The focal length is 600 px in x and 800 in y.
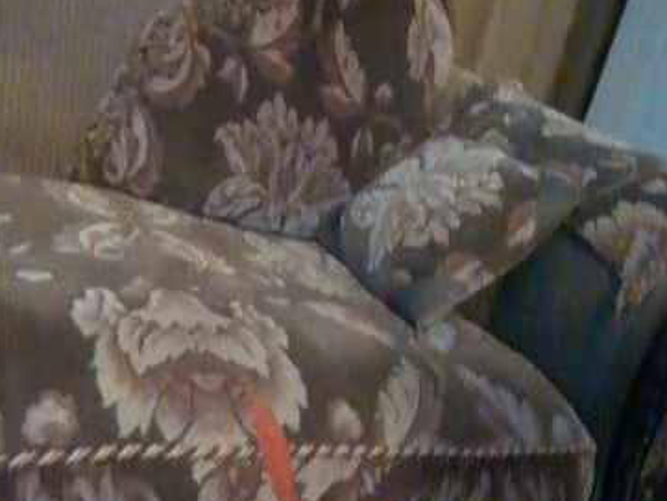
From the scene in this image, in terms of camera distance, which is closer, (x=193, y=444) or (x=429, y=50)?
(x=193, y=444)

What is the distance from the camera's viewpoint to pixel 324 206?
1277mm

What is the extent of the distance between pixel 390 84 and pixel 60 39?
27.52 inches

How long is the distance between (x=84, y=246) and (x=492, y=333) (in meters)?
0.739

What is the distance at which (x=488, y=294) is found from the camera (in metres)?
1.115

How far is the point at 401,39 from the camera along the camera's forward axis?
1366mm

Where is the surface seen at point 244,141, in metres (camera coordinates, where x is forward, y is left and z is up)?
(1.168, 0.174, 0.156)

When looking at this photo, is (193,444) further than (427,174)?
No

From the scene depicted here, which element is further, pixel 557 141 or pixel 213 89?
pixel 557 141

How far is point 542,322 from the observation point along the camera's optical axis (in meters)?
1.089

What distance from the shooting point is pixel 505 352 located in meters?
1.023

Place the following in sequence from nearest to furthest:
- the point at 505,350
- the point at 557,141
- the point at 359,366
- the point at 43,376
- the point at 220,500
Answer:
1. the point at 43,376
2. the point at 220,500
3. the point at 359,366
4. the point at 505,350
5. the point at 557,141

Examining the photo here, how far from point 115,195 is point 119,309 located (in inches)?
17.63

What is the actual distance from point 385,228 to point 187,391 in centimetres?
59.4

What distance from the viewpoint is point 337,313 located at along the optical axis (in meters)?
0.910

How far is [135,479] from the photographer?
55.2 centimetres

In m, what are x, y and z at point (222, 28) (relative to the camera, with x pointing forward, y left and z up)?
(1.175, 0.217, 0.318)

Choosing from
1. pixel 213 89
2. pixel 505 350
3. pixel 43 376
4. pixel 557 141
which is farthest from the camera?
pixel 557 141

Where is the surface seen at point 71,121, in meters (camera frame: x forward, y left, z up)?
(1.197, 0.537, 0.199)

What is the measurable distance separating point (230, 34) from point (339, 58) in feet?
0.774

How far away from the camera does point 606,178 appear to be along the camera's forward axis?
3.706ft

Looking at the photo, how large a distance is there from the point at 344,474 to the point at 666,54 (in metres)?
2.062

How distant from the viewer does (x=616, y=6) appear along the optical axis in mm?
2878
